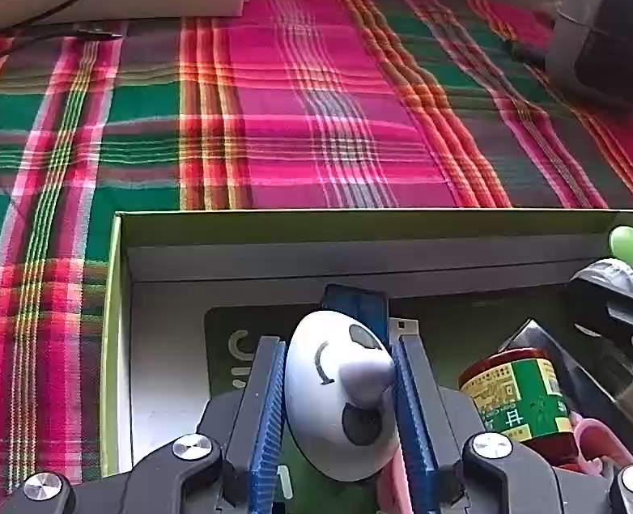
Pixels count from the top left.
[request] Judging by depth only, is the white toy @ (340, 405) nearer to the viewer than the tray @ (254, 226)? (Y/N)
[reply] Y
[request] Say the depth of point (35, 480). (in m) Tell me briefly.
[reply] Measured from the camera, point (35, 480) is 0.069 metres away.
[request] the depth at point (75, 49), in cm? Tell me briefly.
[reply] Point (75, 49) appears at a camera distance of 25.9 centimetres.
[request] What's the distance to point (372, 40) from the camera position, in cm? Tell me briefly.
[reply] The estimated depth of point (372, 40) from the camera is 32.8 centimetres.
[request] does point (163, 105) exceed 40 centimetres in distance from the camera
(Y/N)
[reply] N
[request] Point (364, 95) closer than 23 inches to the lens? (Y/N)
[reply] Y
